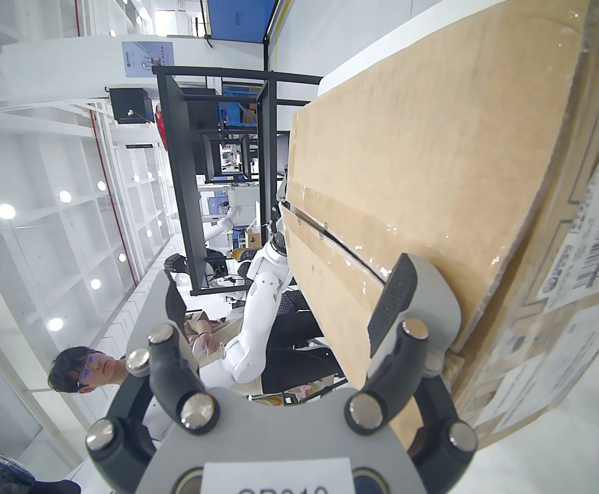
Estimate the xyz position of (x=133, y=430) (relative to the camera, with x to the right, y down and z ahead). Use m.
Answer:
(-0.046, 0.052, 0.063)

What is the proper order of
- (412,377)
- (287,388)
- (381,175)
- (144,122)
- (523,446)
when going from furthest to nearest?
(144,122) → (287,388) → (523,446) → (381,175) → (412,377)

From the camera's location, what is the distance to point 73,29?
9.121 feet

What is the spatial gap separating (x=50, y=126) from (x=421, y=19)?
4.972 m

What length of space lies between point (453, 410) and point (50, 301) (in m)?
4.730

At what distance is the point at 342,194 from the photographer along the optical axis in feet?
0.553

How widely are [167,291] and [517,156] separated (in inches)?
5.35

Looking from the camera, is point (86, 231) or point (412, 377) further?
point (86, 231)

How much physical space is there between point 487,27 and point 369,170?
0.078 m

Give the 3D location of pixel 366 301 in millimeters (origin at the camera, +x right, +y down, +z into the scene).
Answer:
(49, 35, 152)

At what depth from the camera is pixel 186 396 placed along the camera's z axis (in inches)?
2.41

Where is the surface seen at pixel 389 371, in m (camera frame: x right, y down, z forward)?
(0.028, 0.035, 0.065)

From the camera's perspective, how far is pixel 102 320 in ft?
13.474

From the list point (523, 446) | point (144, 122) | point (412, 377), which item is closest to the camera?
point (412, 377)

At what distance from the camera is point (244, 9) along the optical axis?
2.415m

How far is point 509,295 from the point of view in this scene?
77 mm

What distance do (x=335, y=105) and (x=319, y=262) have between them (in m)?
0.145

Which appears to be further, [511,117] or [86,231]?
[86,231]

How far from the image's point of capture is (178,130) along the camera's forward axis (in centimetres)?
73.8

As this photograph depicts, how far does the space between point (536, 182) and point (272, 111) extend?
2.677 feet

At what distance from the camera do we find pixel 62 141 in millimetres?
3383

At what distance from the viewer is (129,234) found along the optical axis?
15.065ft

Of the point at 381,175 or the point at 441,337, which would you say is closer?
the point at 441,337
